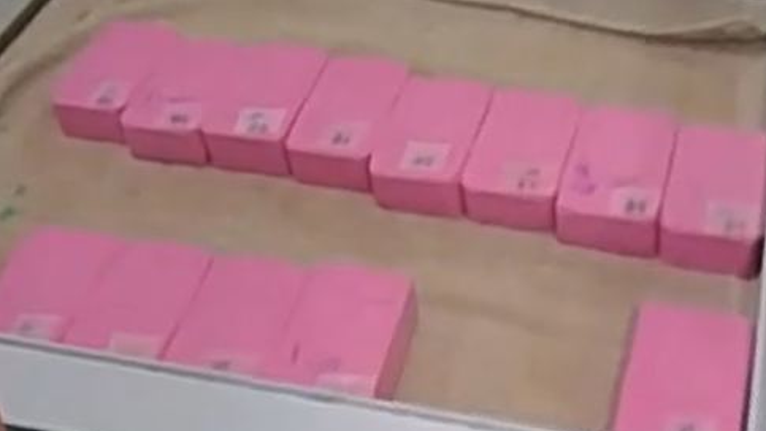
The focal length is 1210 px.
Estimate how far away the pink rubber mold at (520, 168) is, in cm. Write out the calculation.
Edge pixels: (535, 91), (504, 225)
True size ~ 6.5 cm
Size in pixels = sqrt((535 - 504)**2 + (225 - 91)**2) = 138 px
Distance from the camera = focal length * true size / size in pixels = 1210 * 6.5 / 138 = 57.0 cm
